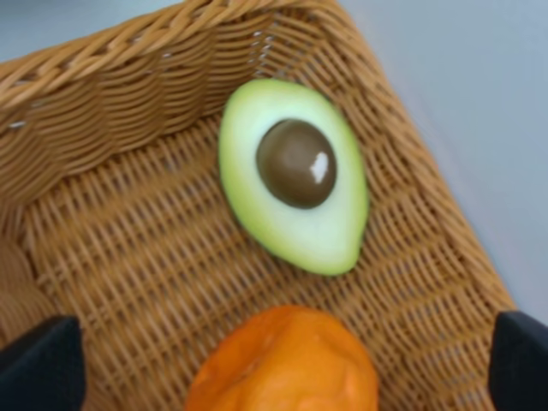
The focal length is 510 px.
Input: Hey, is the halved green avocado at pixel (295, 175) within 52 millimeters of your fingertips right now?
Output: nope
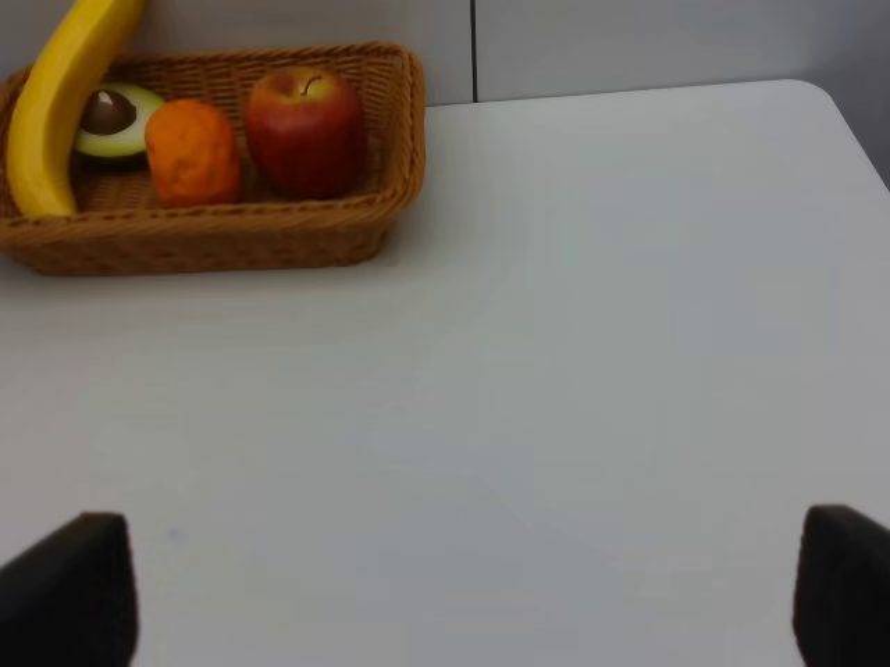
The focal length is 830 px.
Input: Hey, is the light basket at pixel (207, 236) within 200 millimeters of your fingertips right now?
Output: nope
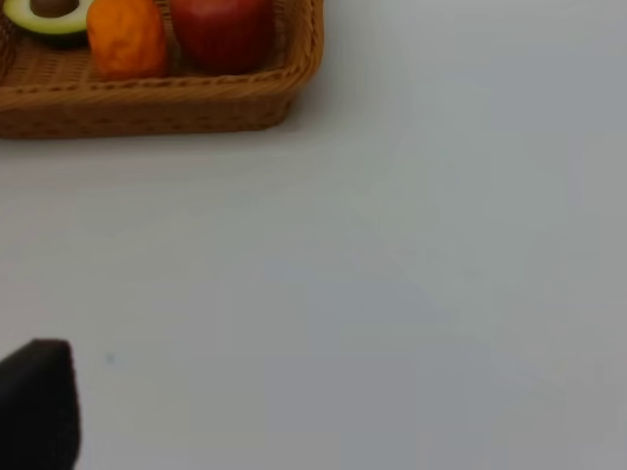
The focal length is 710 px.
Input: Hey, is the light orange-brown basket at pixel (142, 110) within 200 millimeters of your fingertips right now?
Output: nope
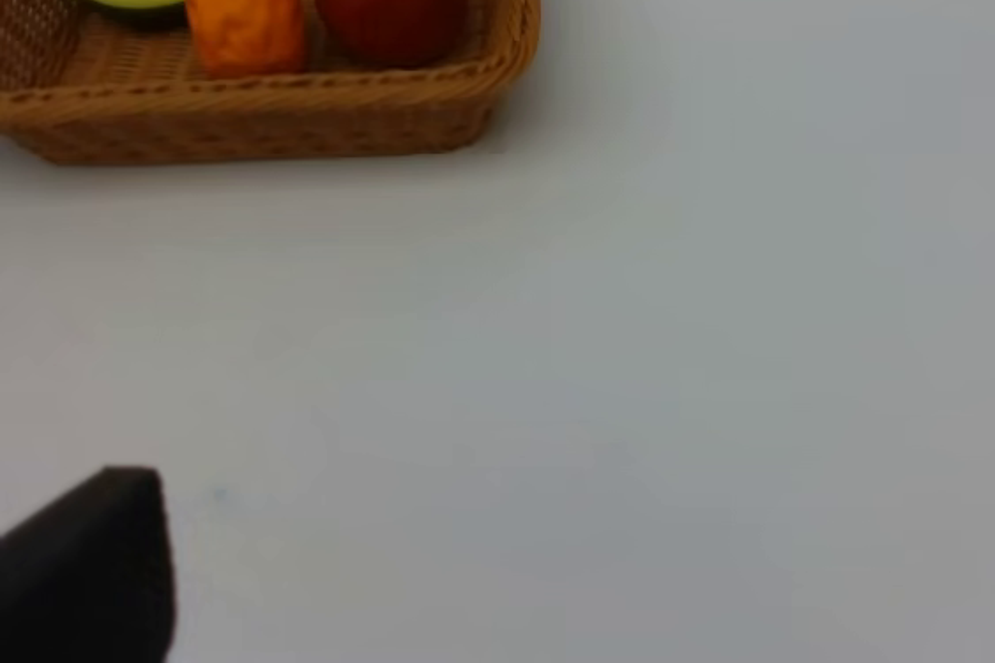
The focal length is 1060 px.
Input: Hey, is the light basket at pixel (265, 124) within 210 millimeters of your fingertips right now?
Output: nope
